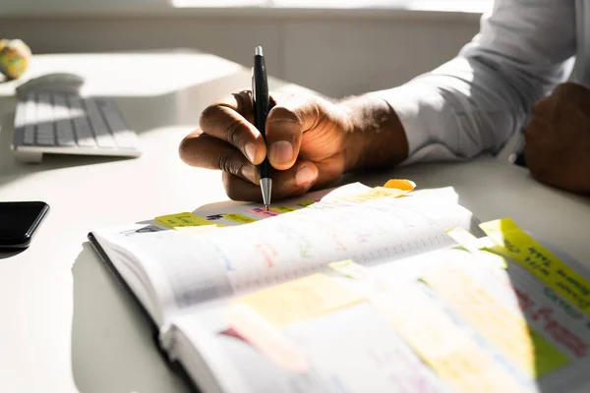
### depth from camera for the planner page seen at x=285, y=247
55.1 cm

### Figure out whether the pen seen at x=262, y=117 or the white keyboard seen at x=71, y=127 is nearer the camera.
The pen

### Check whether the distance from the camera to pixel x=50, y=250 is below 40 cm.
No

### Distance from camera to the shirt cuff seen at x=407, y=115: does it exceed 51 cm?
Yes

